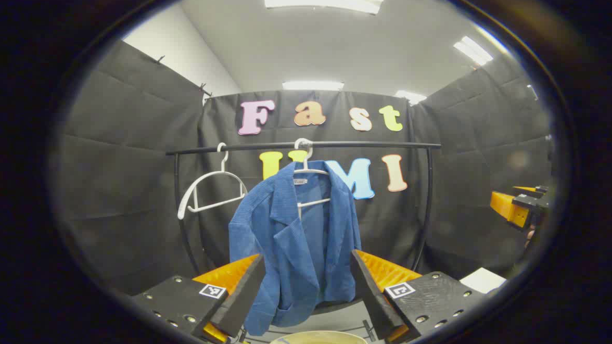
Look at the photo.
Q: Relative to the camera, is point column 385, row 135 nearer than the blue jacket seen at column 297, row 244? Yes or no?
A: no
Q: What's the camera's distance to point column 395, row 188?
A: 117.4cm
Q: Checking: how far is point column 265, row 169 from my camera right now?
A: 120.1cm
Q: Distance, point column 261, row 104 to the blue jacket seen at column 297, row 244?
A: 128.6cm
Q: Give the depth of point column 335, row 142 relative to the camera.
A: 49.0cm
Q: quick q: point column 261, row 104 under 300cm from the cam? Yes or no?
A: yes
